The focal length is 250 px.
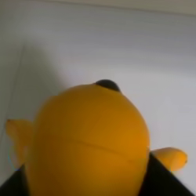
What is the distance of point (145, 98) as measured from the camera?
209 millimetres

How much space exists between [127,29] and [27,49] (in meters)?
0.09

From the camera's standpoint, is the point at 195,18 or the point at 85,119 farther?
the point at 195,18

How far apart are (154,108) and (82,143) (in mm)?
139

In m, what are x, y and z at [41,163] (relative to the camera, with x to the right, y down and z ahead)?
(-0.017, 0.020, 0.078)

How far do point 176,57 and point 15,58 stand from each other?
14.0cm

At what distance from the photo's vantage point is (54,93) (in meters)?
0.21

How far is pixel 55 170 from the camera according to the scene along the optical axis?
0.250 ft

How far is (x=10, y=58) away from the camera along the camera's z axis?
0.22 m

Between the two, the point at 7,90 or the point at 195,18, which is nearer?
the point at 7,90

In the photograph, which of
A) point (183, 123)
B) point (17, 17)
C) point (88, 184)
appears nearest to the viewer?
point (88, 184)

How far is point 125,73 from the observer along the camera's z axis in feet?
0.71

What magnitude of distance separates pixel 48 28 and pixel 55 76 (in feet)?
0.16

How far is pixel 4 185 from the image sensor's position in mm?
79

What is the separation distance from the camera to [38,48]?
22.1 cm

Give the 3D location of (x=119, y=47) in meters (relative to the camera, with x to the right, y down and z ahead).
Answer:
(0.019, -0.045, 0.225)

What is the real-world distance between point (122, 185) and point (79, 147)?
0.058 feet

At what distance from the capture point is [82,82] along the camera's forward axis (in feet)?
0.69

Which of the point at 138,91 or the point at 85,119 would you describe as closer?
the point at 85,119

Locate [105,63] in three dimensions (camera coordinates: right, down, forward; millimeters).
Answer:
(6, -29, 219)

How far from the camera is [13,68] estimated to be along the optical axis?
214mm

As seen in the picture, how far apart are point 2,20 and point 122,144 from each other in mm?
198

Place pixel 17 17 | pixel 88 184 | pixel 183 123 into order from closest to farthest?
pixel 88 184, pixel 183 123, pixel 17 17
